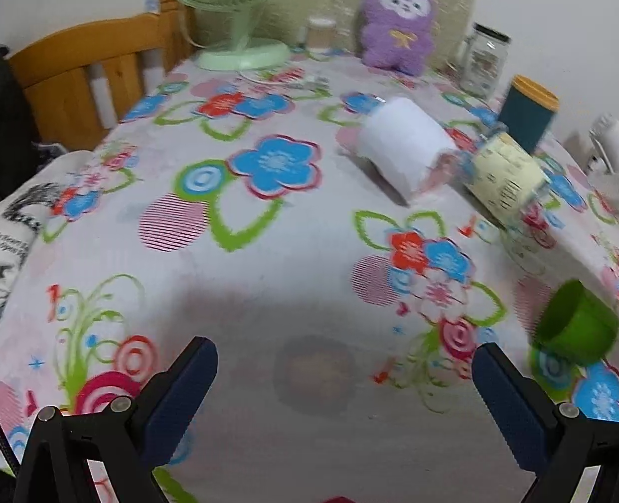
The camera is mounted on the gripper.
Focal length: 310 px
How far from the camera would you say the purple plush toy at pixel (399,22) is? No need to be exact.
403 mm
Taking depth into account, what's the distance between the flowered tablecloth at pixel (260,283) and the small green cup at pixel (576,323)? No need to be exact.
205 mm
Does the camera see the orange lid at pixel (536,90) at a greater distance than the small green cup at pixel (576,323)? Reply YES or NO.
YES
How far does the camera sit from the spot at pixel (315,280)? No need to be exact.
192 mm
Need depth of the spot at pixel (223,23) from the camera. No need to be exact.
484 mm
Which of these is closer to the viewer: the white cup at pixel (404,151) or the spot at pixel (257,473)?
the spot at pixel (257,473)
